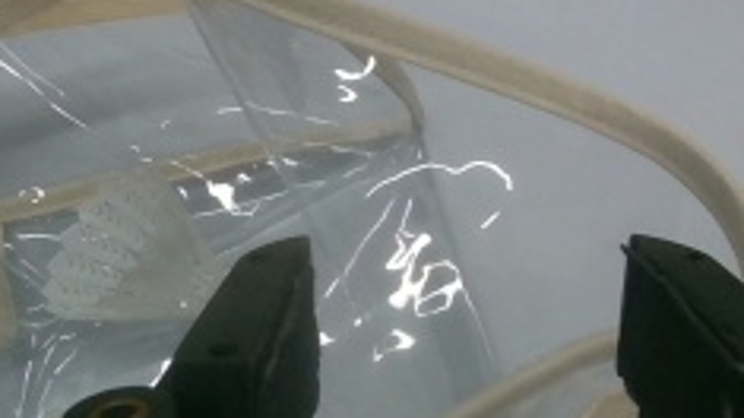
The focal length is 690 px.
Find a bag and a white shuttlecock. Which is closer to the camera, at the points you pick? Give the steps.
Bag: pixel (49, 147), depth ≈ 31.1 cm
White shuttlecock: pixel (134, 270), depth ≈ 27.0 cm
Compare the depths: 27.0 < 31.1
Closer to the camera: white shuttlecock
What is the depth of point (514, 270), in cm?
34.3
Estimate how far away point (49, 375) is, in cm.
28.2
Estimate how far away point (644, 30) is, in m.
0.41
